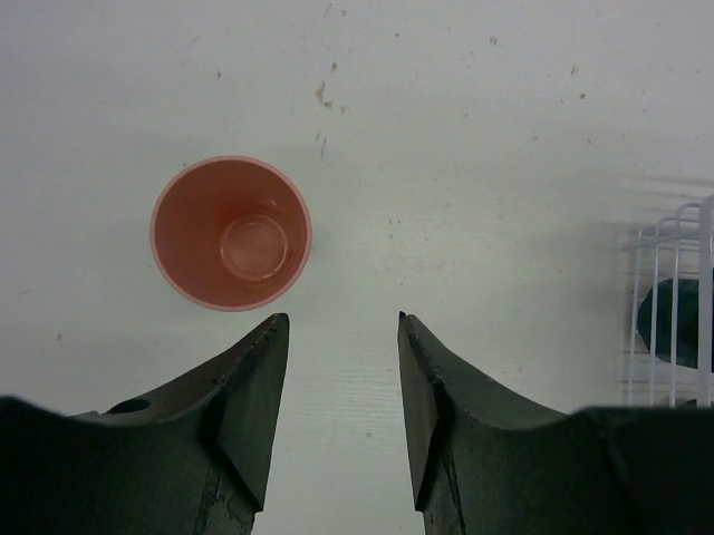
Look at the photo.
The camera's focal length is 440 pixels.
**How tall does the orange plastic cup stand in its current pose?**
6.1 in

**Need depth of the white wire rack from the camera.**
17.8 in

